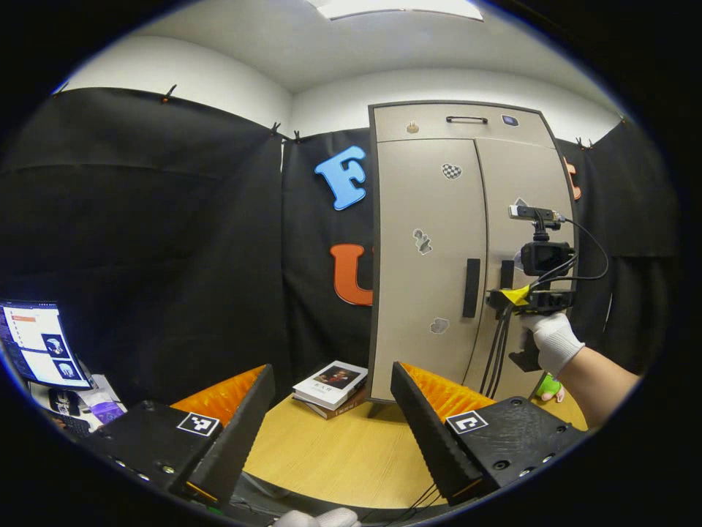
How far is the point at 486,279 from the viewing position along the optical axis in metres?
0.48

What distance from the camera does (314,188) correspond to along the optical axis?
43.25 inches

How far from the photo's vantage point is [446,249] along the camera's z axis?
0.50 metres

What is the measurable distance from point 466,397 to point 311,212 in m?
1.09

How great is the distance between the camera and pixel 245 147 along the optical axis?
0.84 meters

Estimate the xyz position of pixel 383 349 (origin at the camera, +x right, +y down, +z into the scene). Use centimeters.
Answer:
(8.7, 25.3, 56.8)

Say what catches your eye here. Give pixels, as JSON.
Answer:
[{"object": "light wooden table", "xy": [332, 454]}]

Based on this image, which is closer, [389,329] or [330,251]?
[389,329]

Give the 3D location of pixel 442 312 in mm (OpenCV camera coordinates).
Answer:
(218, 132, 516)

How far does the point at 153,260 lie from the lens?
0.57 meters

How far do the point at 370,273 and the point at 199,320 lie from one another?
74.9 centimetres

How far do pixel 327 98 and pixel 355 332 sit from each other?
193.2cm

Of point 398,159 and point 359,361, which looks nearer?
point 398,159

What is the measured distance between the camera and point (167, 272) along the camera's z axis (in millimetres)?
612

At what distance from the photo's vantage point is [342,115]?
139.1 cm

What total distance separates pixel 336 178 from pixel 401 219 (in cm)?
67.9

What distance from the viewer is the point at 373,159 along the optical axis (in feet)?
1.75

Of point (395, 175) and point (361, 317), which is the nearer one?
point (395, 175)
